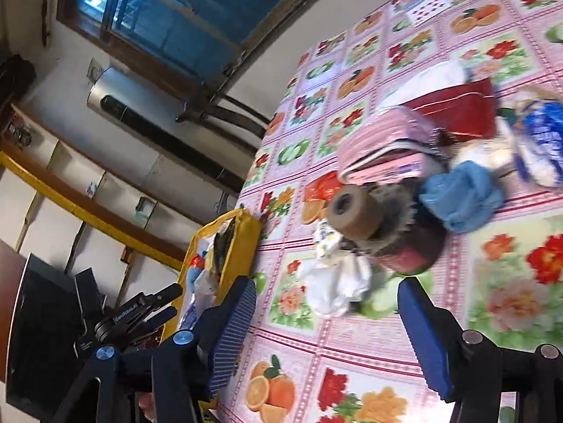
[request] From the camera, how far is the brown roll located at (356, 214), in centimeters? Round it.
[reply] 17 centimeters
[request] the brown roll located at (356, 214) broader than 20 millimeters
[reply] yes
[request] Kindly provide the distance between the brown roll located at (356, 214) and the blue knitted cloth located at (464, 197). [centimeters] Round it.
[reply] 7 centimeters
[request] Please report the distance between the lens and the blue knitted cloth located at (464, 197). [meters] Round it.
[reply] 0.17 meters
